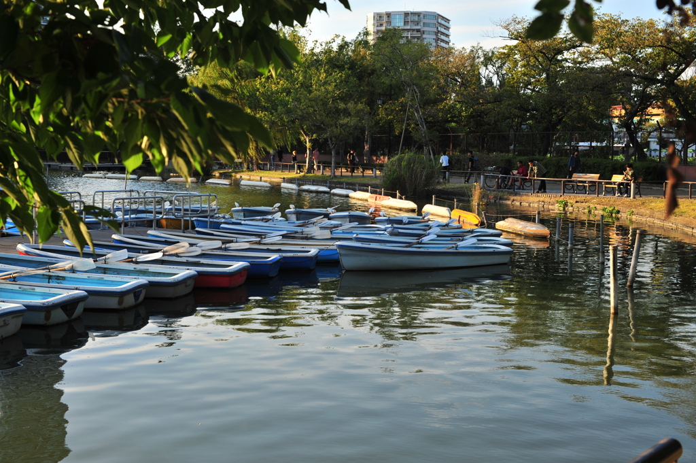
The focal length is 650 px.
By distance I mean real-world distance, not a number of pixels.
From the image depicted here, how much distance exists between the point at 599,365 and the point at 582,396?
1624 mm

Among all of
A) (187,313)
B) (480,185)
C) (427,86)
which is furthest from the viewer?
(427,86)

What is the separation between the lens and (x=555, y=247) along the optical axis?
70.7ft

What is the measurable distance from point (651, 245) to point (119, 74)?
74.7 feet

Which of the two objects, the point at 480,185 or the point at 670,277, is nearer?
the point at 670,277

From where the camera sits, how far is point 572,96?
38.2 meters

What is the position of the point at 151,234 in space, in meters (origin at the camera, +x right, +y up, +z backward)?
(-5.58, -0.10, -18.48)

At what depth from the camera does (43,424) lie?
7539mm

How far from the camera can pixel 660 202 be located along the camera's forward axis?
28453mm

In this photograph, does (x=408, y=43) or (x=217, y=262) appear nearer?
(x=217, y=262)

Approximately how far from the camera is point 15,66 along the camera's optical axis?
8.39ft

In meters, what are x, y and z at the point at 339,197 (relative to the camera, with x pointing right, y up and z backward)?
(-0.53, 2.11, -40.50)

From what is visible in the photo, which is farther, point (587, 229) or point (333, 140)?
point (333, 140)

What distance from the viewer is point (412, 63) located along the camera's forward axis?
4784 centimetres

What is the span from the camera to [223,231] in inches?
802

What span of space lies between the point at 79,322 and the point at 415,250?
9.06 meters

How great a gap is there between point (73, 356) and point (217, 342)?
2.27 metres

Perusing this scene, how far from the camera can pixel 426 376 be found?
30.9 feet

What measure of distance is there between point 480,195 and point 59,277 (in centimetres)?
2457

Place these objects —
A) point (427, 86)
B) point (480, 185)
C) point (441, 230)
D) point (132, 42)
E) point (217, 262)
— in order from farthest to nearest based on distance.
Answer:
point (427, 86), point (480, 185), point (441, 230), point (217, 262), point (132, 42)

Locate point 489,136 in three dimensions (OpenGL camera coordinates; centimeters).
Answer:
(1083, 726, -5009)

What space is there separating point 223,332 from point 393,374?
3.73m

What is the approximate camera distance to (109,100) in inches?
96.7
